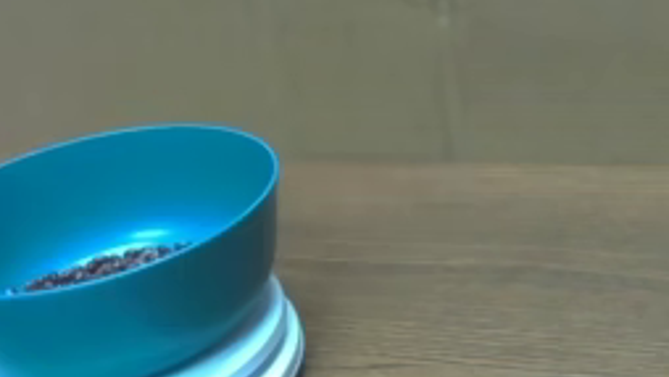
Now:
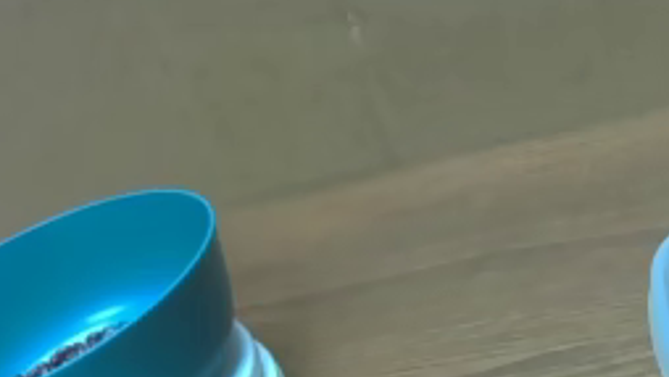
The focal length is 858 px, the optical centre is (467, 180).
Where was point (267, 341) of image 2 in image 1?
[295, 298]
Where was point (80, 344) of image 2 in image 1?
[118, 257]
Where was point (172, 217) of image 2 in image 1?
[237, 159]
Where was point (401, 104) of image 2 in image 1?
[471, 101]
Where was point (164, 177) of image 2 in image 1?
[226, 116]
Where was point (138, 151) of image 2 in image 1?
[208, 85]
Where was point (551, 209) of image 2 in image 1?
[595, 239]
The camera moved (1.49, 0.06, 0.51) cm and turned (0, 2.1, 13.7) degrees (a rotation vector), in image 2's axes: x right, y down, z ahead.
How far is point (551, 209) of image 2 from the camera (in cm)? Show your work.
In image 1: (595, 239)
Lens distortion: small
Without the rotation = (595, 239) rotated by (0, -2.1, -13.7) degrees = (574, 211)
Disparity in x = 574 - 551 = 23 px
Pixels from centre = 574 - 467 = 107 px
Depth = (focal length · move right - pixels from centre · move ahead) / disparity = (858 · 1.49 - 107 · 0.51) / 23 = (1278.42 - 54.57) / 23 = 1223.85 / 23 = 53.2 cm
